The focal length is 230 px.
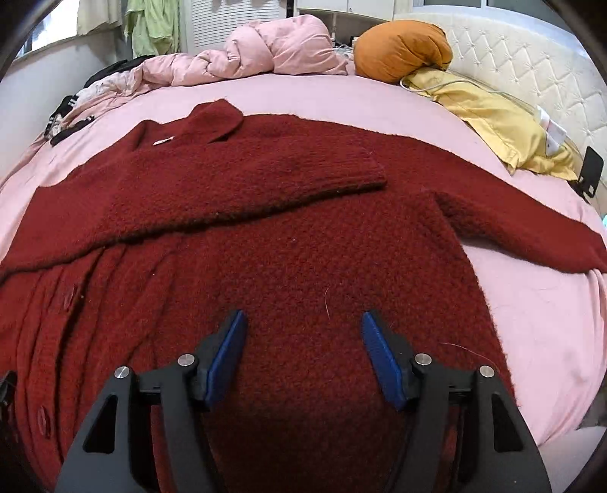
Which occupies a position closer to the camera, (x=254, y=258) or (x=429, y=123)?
(x=254, y=258)

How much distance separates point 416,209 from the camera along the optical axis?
14.3cm

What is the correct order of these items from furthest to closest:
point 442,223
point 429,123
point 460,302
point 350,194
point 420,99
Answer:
1. point 420,99
2. point 429,123
3. point 350,194
4. point 442,223
5. point 460,302

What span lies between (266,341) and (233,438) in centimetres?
5.0

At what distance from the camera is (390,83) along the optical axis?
23.00 inches

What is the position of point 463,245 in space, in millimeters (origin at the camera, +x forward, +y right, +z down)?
(144, 120, -7)

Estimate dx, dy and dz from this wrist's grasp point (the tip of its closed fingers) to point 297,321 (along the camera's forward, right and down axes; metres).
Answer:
(-0.019, -0.004, -0.004)

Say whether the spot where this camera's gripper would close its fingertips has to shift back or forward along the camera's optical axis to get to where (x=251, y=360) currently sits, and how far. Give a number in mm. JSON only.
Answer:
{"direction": "back", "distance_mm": 31}

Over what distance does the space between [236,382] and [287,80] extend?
686 mm

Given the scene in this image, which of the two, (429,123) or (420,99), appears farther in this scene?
(420,99)

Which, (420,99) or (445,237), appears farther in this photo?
(420,99)

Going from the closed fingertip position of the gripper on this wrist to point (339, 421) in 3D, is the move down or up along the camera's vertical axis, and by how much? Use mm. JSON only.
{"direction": "down", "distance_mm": 35}

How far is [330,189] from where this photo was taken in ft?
0.52

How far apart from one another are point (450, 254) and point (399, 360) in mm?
80

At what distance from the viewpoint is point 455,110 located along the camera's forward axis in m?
0.41

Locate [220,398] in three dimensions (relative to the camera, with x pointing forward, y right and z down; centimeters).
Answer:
(6.6, -2.8, 5.0)

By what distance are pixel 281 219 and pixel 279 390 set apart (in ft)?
0.34

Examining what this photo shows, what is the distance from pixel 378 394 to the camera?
0.09 metres

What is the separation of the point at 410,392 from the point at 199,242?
5.35 inches

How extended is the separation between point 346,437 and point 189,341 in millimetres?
85

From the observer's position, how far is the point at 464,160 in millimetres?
210

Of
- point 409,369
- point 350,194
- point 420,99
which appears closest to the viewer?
point 409,369

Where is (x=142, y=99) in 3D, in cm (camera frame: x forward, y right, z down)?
(54.5, -57.1, -54.9)

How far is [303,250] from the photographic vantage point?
0.13 meters

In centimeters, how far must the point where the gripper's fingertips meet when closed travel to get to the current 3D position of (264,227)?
6.1

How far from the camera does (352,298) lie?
0.379 feet

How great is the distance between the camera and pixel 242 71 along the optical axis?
1.904 ft
